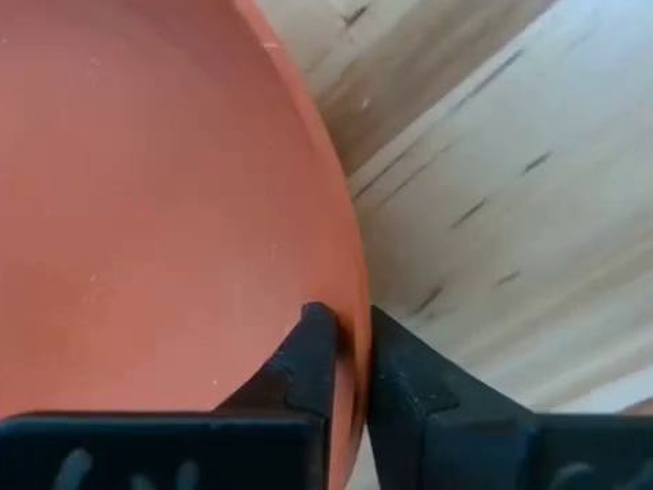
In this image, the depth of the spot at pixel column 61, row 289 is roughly 5.3 in.
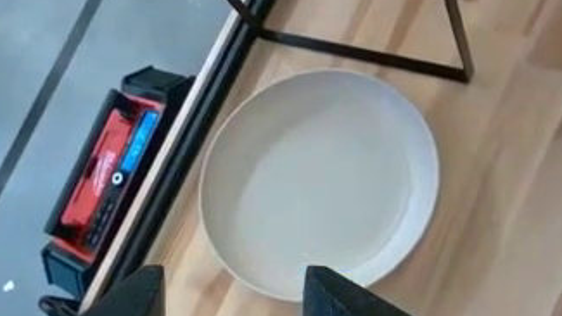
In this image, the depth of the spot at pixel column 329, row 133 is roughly 19.9 in.
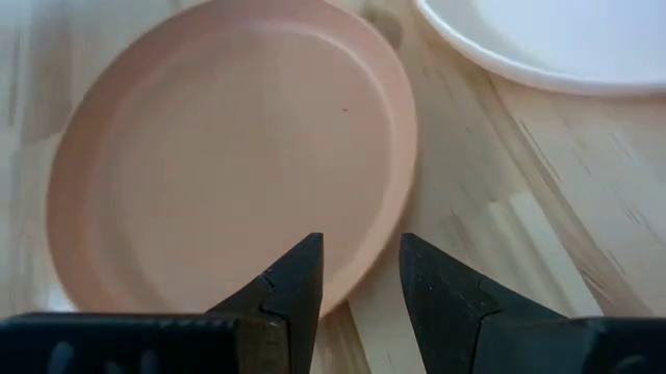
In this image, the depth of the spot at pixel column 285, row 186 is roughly 6.4 in.
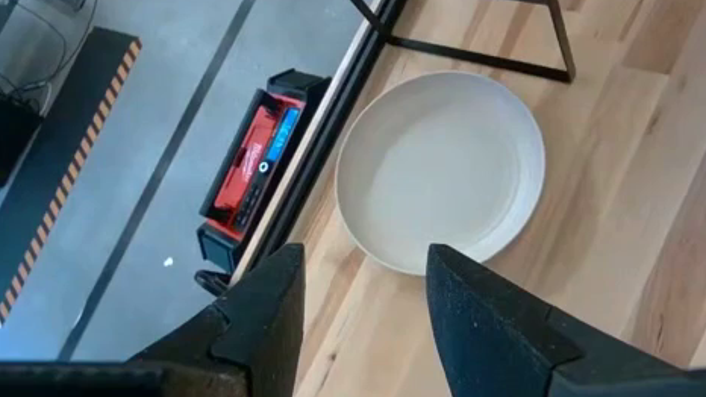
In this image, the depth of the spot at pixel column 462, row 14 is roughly 20.6 in.
